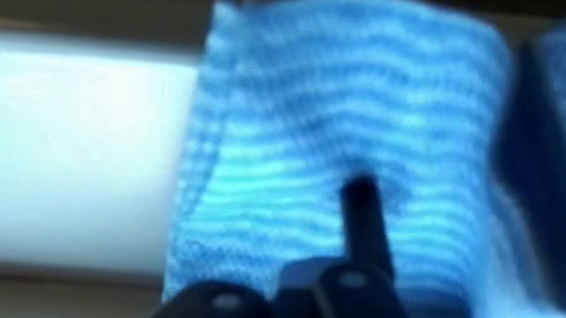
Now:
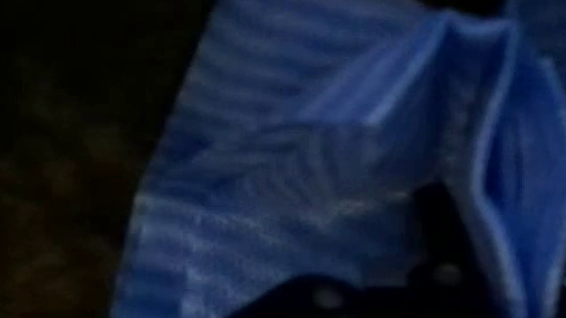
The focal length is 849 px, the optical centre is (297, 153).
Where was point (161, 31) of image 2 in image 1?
out of view
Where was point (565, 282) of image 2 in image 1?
on the gripper
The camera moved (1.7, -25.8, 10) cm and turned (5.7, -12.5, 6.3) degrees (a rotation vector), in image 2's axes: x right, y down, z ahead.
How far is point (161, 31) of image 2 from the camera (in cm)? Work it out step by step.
Same point in image 1: out of view, so can't triangulate
Depth ≈ 14.8 cm
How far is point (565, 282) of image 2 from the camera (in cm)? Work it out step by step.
Same point in image 1: it moves with the camera, so can't triangulate
Depth ≈ 12.6 cm
